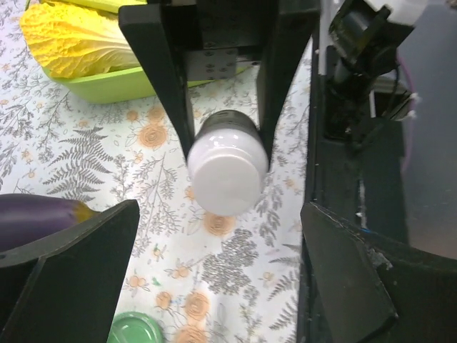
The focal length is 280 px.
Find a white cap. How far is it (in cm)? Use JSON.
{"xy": [227, 161], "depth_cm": 14.9}
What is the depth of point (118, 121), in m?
0.448
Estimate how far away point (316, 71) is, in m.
0.476
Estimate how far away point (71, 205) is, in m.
0.338
